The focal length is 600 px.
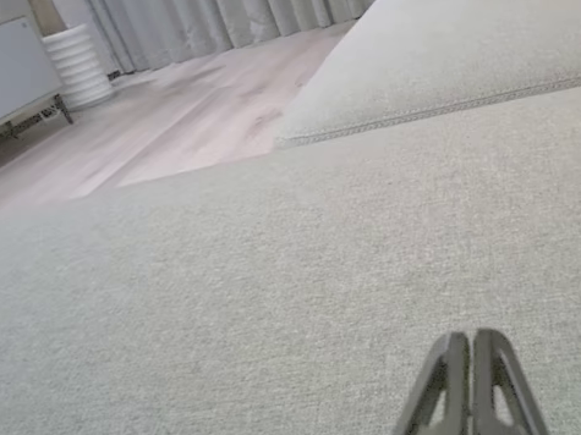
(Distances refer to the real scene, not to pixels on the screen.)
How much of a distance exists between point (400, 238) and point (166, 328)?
4.49 inches

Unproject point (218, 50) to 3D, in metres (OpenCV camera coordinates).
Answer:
(-0.405, -1.008, 4.125)

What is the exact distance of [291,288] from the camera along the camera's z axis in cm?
28.3

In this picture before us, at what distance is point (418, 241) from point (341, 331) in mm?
64

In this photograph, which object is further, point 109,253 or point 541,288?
point 109,253

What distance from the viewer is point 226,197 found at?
423mm

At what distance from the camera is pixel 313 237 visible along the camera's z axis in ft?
1.046

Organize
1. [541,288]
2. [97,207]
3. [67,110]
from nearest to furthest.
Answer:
1. [541,288]
2. [97,207]
3. [67,110]

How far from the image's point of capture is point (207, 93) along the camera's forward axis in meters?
3.021

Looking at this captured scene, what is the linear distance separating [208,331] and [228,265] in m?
0.054

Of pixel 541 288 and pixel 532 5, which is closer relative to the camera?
pixel 541 288

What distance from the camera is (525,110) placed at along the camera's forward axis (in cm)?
40.2

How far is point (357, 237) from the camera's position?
0.302 metres

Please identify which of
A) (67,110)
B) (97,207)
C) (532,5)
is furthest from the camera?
(67,110)

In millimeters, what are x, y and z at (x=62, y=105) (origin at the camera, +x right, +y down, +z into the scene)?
(-1035, -510, 3339)

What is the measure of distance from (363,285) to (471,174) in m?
0.103

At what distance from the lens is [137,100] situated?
11.012 feet

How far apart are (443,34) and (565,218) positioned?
1.821 feet

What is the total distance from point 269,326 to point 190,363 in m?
0.035

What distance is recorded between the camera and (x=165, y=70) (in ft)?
13.188

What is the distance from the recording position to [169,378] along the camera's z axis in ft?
0.858

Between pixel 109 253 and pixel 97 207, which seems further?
pixel 97 207

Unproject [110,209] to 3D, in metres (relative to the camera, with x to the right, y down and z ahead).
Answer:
(-0.125, -0.003, 0.492)
